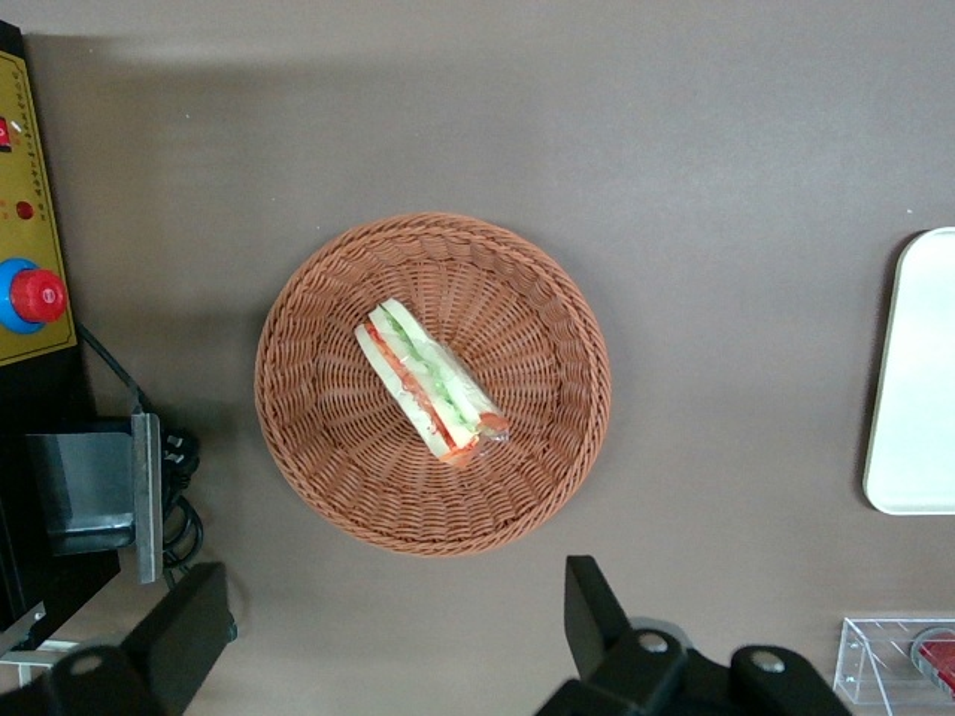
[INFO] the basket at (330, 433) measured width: 0.29 m
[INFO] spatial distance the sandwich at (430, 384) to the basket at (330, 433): 0.15 m
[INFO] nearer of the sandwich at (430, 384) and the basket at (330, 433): The sandwich
